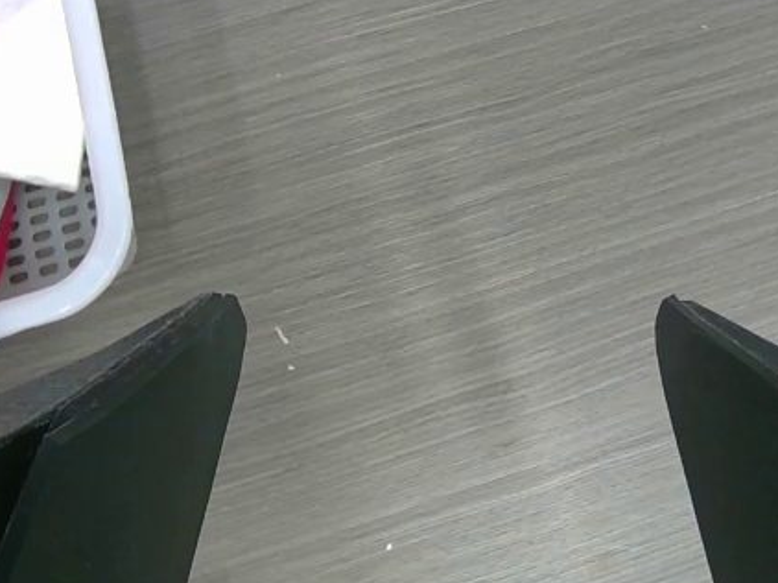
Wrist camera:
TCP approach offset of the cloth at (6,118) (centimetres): 15.8
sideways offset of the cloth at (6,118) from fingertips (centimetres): left 19.8
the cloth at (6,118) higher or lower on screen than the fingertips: higher
